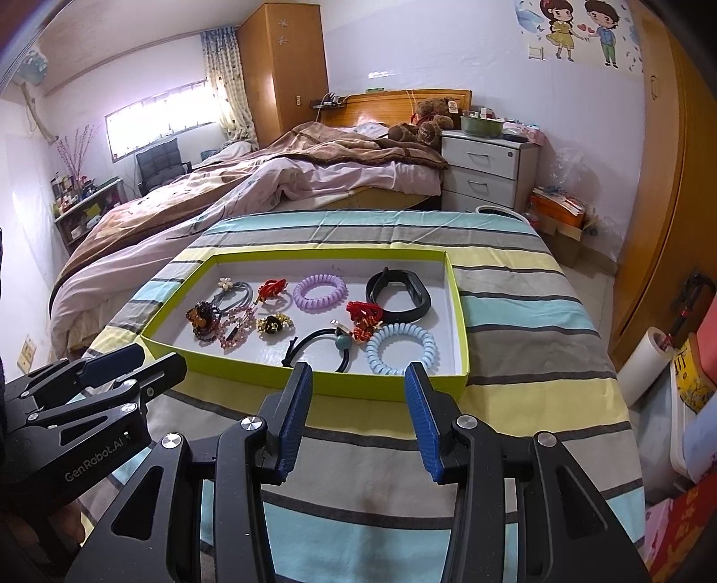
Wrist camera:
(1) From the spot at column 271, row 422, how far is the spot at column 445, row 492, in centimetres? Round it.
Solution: 12cm
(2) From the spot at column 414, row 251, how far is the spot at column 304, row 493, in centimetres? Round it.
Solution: 23cm
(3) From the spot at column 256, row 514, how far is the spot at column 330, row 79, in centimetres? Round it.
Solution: 289cm
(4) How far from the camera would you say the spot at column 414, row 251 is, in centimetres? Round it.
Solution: 27cm
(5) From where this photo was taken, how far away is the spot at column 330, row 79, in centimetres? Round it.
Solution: 197cm
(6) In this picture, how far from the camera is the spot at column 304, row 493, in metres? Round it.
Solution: 0.13m
